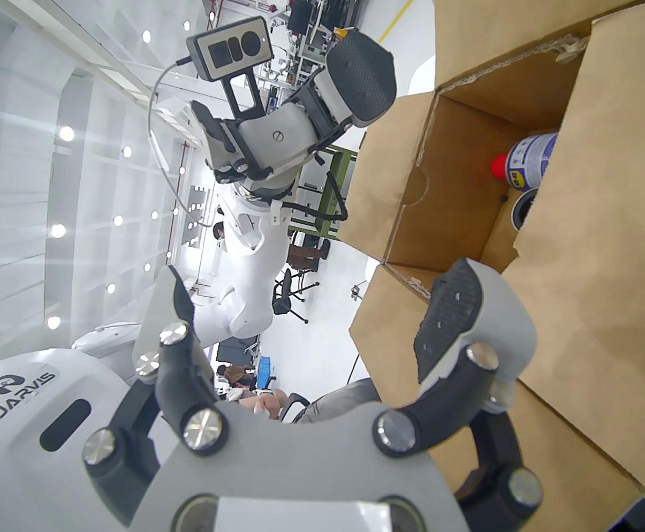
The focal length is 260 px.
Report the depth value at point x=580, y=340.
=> 5.2 inches
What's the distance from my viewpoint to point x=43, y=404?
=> 9.4 inches
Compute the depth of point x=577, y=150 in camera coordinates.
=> 5.6 inches
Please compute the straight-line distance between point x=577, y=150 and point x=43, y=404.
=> 20.0 inches
